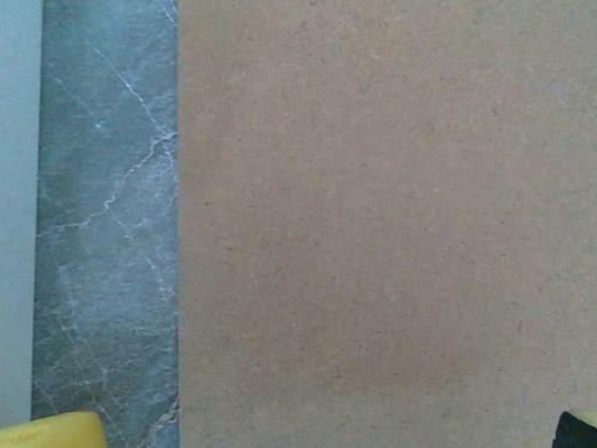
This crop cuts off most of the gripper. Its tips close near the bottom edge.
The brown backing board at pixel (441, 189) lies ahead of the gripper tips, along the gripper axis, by 0.046 m.
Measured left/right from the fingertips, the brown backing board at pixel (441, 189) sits 0.029 m right.
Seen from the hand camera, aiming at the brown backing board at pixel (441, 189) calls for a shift up.
